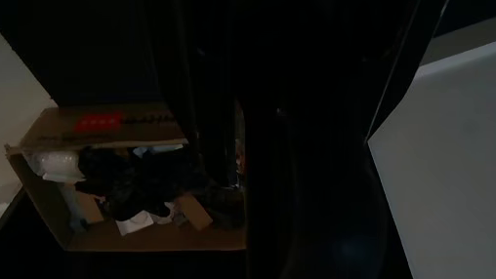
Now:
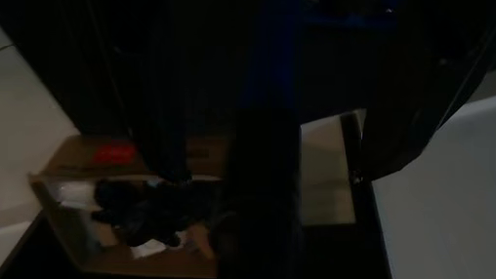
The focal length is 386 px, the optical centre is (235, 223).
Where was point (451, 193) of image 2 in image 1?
[447, 136]
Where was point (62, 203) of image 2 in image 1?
[44, 176]
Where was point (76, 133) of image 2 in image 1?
[53, 105]
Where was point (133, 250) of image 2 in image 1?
[119, 226]
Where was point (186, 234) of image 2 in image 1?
[173, 206]
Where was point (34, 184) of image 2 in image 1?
[12, 157]
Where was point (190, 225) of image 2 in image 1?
[178, 196]
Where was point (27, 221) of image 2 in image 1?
[5, 203]
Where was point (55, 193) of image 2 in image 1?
[35, 166]
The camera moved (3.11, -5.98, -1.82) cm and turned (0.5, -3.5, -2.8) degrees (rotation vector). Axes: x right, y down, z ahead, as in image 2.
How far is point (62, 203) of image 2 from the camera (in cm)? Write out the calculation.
In image 1: (44, 176)
Lens distortion: small
Without the rotation = (44, 176) rotated by (-0.5, 3.5, 2.8) degrees = (75, 172)
Disparity in y = 172 - 203 = -31 px
Pixels from centre = 172 - 223 = -51 px
Depth = (focal length * move down - pixels from centre * move ahead) / disparity = (386 * (-5.98) - (-51) * (-1.82)) / (-31) = (-2308.28 - 92.82) / (-31) = -2401.1 / (-31) = 77.5 cm
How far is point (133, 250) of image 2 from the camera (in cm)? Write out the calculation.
In image 1: (119, 226)
Lens distortion: small
Without the rotation = (119, 226) rotated by (-0.5, 3.5, 2.8) degrees = (144, 224)
Disparity in y = 224 - 250 = -26 px
Pixels from centre = 224 - 223 = 1 px
Depth = (focal length * move down - pixels from centre * move ahead) / disparity = (386 * (-5.98) - 1 * (-1.82)) / (-26) = (-2308.28 - (-1.82)) / (-26) = -2306.46 / (-26) = 88.7 cm
